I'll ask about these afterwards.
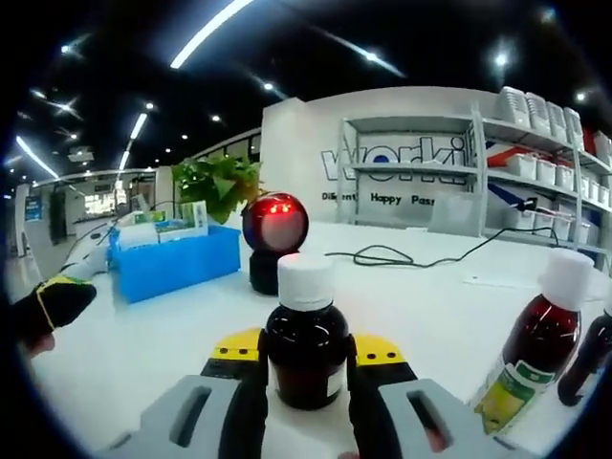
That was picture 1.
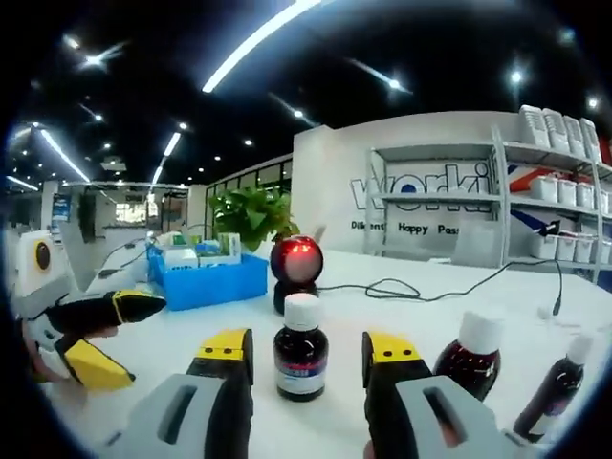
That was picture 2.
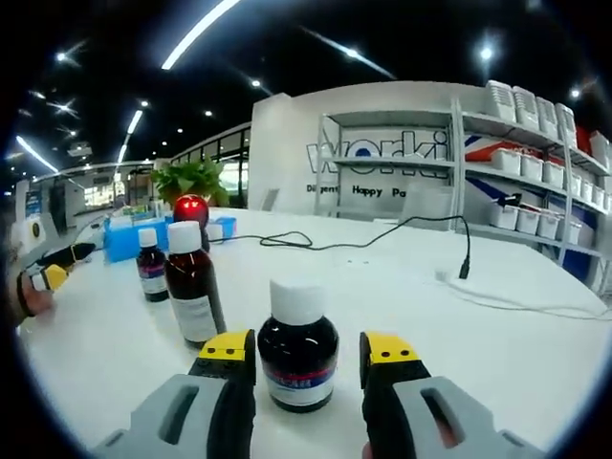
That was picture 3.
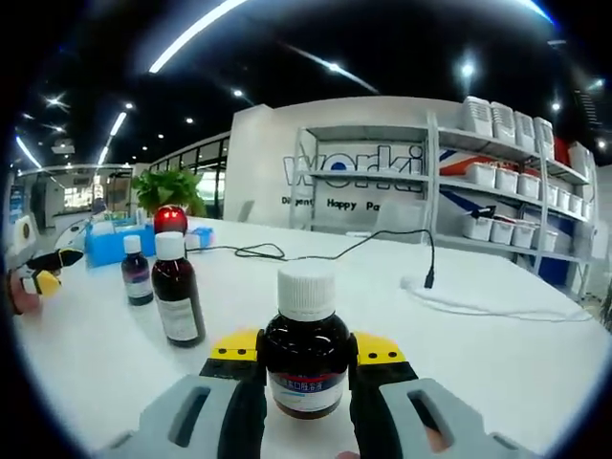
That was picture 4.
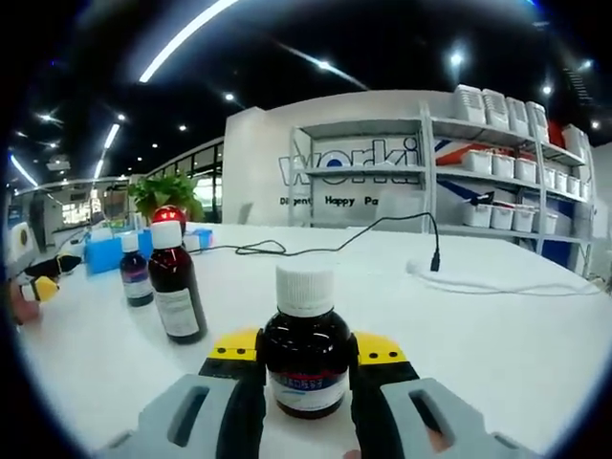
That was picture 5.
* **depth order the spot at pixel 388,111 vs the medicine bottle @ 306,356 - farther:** spot at pixel 388,111
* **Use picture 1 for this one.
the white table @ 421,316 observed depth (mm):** 204
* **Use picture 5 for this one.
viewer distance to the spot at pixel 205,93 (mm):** 2263
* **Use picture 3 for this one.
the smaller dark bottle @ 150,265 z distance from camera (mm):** 201
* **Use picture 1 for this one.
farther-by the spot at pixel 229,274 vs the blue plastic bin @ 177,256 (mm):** 79
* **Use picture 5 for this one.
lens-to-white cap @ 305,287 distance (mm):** 82
